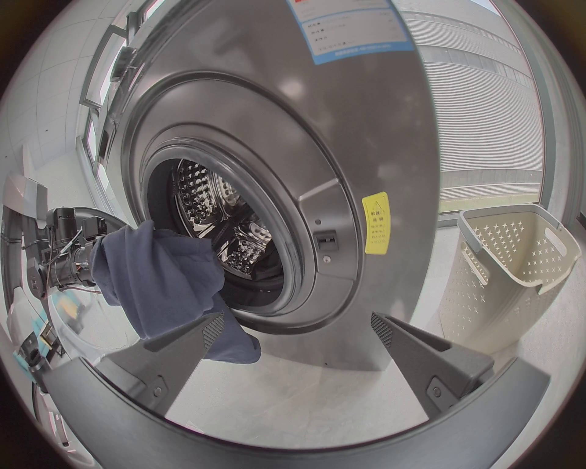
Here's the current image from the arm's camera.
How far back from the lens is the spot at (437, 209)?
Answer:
approximately 9.5 centimeters
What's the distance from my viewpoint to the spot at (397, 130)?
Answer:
approximately 7.9 centimeters
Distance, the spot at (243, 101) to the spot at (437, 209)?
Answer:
approximately 17.3 centimeters
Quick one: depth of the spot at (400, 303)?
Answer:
approximately 15.5 centimeters
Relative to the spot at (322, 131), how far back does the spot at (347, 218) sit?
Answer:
approximately 3.1 centimeters
